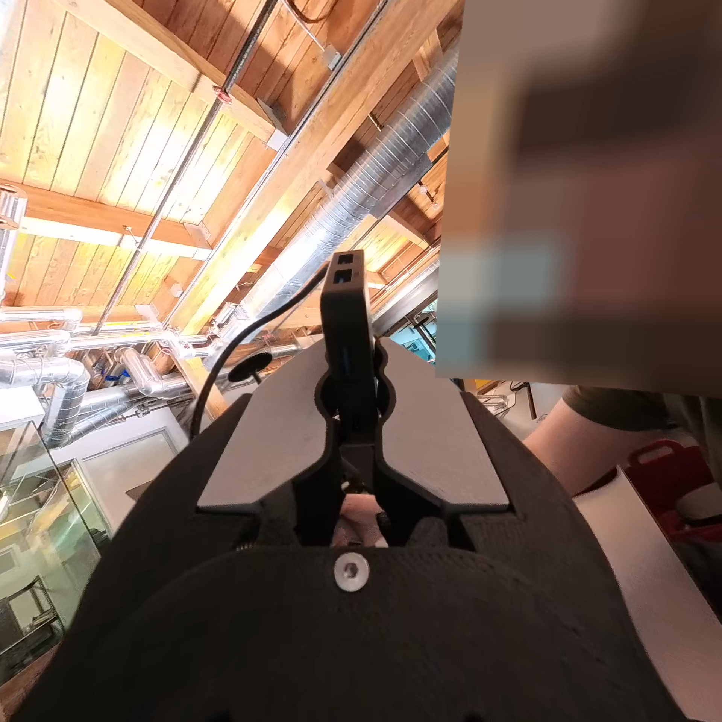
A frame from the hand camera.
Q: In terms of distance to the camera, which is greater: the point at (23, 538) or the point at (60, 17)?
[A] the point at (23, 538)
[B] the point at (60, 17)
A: [A]
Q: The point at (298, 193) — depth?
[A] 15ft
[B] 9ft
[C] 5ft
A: [B]
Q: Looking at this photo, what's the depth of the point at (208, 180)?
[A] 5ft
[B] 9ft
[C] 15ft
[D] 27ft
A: [B]
